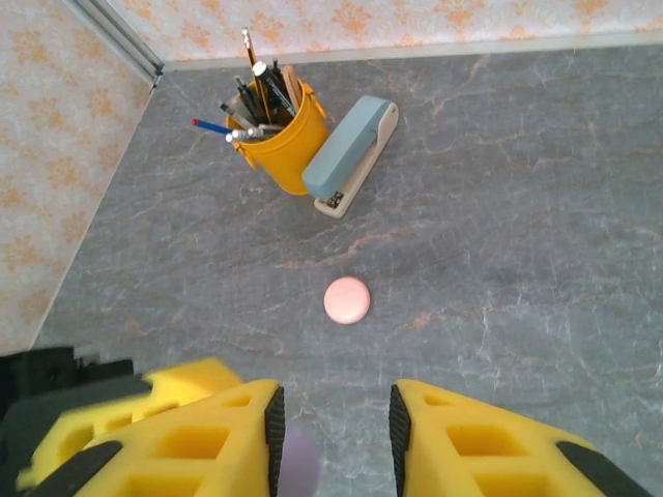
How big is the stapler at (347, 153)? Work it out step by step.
Physical size ≈ 14.5 cm
Edges: (316, 206), (380, 98)
Apparent size = √((380 − 316)² + (206 − 98)²) = 126 px
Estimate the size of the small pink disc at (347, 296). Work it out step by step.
Physical size ≈ 4.9 cm
Edges: (347, 276), (347, 323)
Apparent size = 323 − 276 = 47 px
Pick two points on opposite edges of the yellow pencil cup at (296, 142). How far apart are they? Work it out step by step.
Physical size ≈ 9.4 cm
Edges: (266, 171), (326, 114)
Apparent size = √((326 − 266)² + (171 − 114)²) = 83 px
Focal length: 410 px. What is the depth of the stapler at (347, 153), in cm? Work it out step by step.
Depth = focal length × physical size / apparent size = 410 × 14.5 / 126 = 47.2 cm
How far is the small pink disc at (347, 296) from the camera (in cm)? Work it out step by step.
Depth = focal length × physical size / apparent size = 410 × 4.9 / 47 = 42.7 cm
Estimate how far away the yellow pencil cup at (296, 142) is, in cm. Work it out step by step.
Depth = focal length × physical size / apparent size = 410 × 9.4 / 83 = 46.4 cm
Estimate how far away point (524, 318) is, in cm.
37.4
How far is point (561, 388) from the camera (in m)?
0.344
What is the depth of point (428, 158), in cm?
47.2
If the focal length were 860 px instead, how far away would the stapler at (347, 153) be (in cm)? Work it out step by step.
Depth = focal length × physical size / apparent size = 860 × 14.5 / 126 = 99.0 cm
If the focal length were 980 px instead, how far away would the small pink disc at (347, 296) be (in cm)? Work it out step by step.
Depth = focal length × physical size / apparent size = 980 × 4.9 / 47 = 102.2 cm
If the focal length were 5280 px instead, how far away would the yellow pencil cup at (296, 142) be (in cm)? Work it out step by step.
Depth = focal length × physical size / apparent size = 5280 × 9.4 / 83 = 598.0 cm
